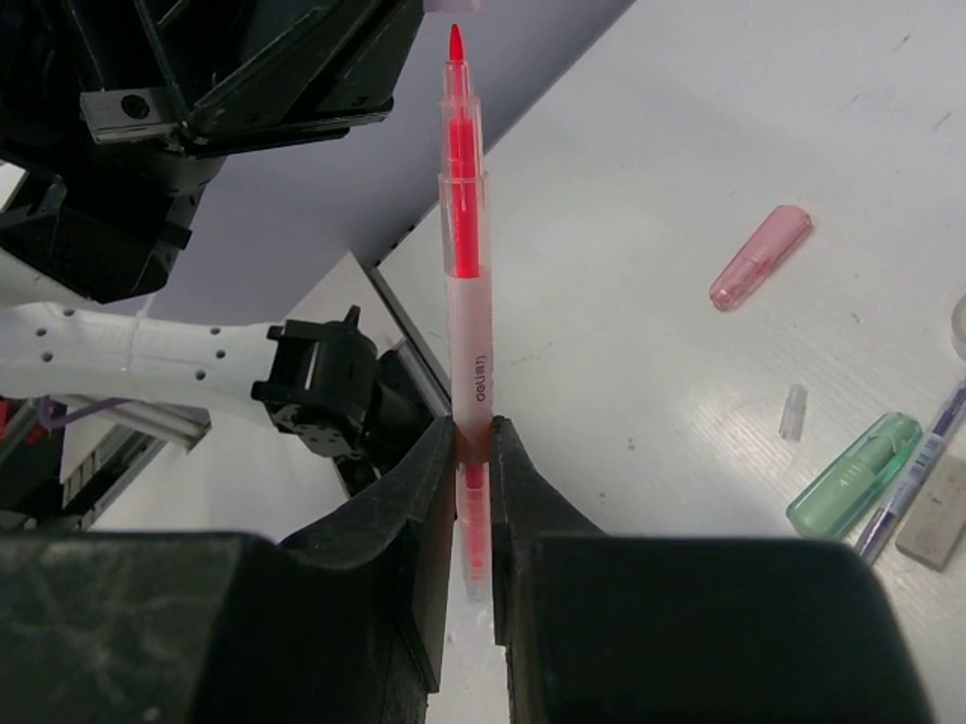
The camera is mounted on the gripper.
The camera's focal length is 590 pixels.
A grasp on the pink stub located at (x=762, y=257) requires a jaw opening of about 27 millimetres.
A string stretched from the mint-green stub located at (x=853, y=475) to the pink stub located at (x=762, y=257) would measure 160 millimetres.
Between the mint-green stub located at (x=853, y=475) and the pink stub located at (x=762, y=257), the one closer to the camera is the mint-green stub.
